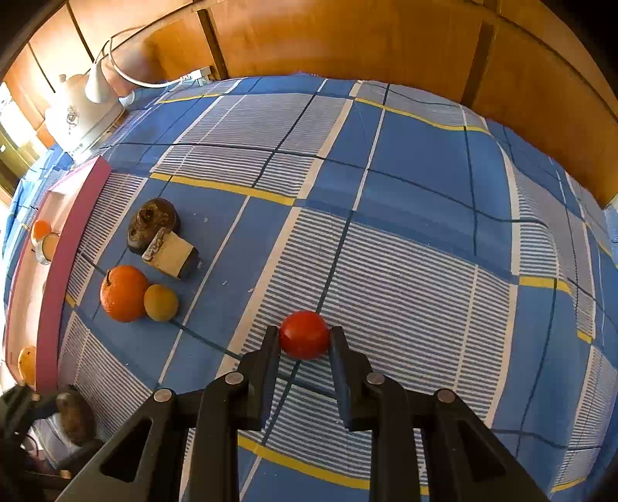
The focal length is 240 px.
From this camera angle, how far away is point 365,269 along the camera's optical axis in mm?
141

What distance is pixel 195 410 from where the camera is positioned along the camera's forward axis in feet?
0.215

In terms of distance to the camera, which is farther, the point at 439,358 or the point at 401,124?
the point at 401,124

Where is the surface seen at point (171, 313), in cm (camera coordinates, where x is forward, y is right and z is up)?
(13.0, -8.3, -2.7)

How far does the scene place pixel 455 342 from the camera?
0.118 m

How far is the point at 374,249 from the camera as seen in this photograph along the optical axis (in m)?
0.144

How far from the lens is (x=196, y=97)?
0.841 feet

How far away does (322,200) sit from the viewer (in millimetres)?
161

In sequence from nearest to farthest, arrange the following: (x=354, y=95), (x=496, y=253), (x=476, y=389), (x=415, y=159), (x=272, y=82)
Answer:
(x=476, y=389), (x=496, y=253), (x=415, y=159), (x=354, y=95), (x=272, y=82)

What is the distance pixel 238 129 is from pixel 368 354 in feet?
0.764

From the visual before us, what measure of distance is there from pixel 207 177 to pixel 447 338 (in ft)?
0.718

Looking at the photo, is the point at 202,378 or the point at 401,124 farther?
the point at 401,124

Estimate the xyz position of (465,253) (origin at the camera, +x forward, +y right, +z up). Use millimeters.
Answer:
(136, 111, 11)

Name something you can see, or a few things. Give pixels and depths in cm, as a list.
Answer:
- small red fruit (304, 334): 11.2 cm

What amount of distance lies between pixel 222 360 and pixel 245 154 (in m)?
0.167

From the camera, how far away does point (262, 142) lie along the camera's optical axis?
0.192 metres

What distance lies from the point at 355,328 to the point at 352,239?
55mm

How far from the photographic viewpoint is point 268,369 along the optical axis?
0.088 metres
